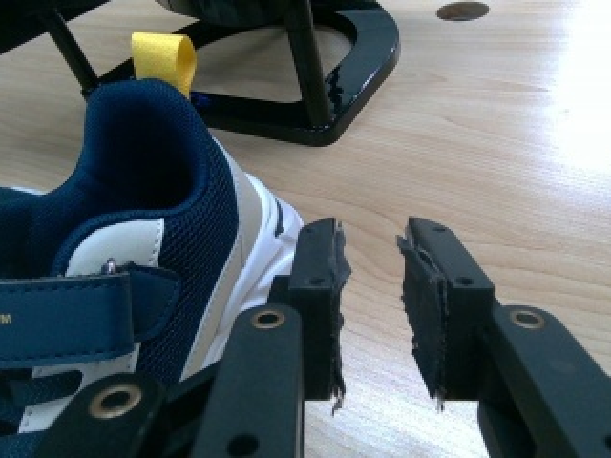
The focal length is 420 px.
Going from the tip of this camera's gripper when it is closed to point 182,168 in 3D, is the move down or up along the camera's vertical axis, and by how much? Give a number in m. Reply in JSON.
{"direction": "up", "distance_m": 0.030}

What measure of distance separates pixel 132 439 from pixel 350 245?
0.572 feet

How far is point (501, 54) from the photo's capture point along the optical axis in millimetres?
320

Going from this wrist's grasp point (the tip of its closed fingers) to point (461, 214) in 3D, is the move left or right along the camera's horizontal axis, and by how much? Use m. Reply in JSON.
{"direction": "right", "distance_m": 0.066}

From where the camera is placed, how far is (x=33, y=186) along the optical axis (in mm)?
325

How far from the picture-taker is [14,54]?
557 mm

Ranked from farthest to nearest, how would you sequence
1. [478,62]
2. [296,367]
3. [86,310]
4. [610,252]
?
1. [478,62]
2. [610,252]
3. [86,310]
4. [296,367]

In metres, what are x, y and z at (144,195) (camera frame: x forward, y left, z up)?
(0.180, 0.067, 0.014)

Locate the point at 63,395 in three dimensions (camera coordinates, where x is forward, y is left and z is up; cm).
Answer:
(11.7, 6.5, -4.5)

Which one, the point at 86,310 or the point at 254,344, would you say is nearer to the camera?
the point at 254,344

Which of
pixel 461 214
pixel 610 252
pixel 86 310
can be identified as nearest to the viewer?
pixel 86 310

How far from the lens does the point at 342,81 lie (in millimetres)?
315

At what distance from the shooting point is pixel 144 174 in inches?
6.86

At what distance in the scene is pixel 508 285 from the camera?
18.2 centimetres

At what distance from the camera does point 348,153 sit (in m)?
0.272

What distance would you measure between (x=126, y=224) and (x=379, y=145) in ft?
0.609

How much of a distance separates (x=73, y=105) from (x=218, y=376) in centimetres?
43.3

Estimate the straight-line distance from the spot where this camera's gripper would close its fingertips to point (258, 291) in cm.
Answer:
8.0

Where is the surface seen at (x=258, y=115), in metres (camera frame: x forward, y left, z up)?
(0.307, 0.034, 0.083)

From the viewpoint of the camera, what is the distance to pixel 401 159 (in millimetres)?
257

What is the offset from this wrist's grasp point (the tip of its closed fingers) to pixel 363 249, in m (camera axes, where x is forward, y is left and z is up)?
(0.104, -0.013, -0.004)

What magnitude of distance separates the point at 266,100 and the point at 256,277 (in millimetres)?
207

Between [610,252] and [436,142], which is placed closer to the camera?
[610,252]

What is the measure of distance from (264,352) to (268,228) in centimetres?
12.8

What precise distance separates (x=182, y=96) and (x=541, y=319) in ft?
0.455

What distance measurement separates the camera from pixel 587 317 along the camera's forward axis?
0.539 feet

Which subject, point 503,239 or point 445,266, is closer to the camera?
point 445,266
